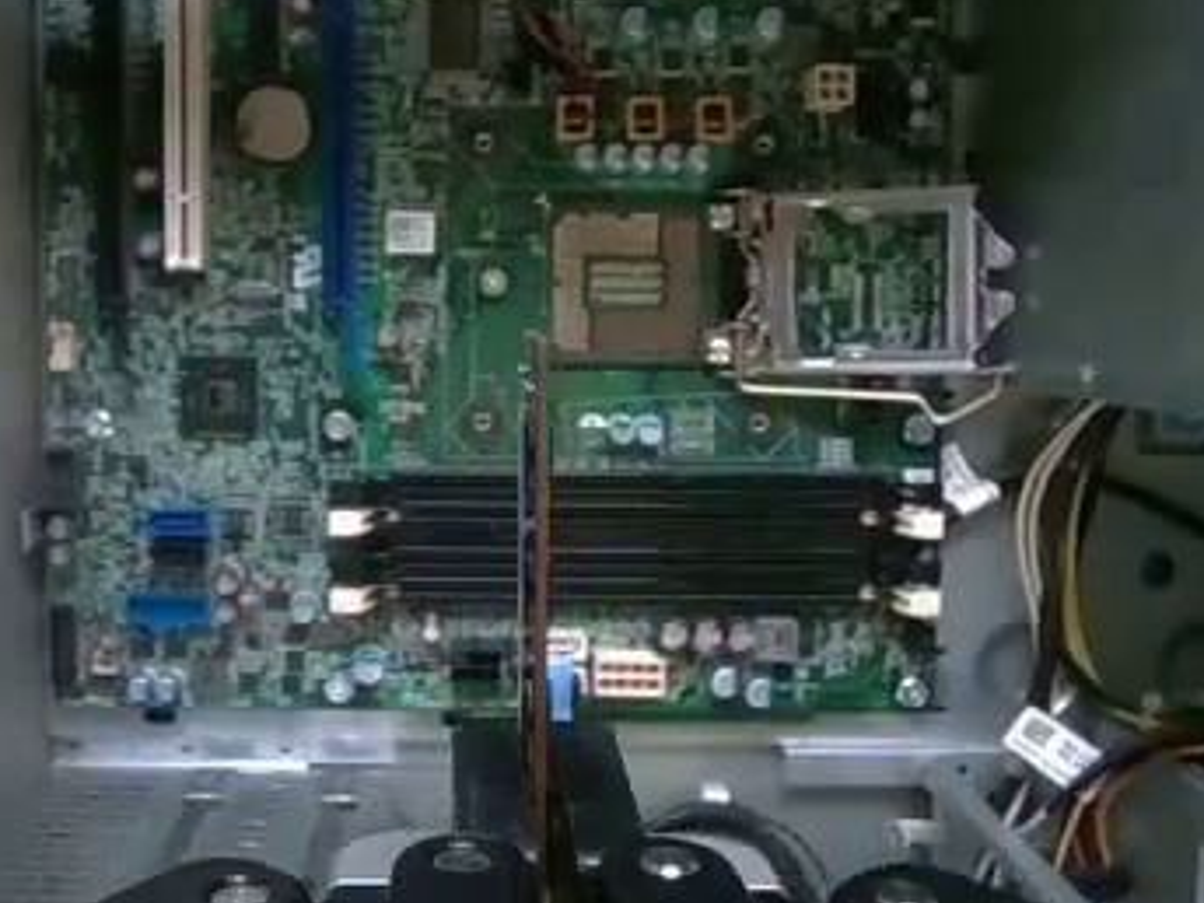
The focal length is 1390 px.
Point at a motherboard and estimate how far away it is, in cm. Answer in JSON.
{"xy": [390, 124], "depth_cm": 37.4}
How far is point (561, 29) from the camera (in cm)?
37.1
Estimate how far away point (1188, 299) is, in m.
0.262
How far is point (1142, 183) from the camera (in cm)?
28.1
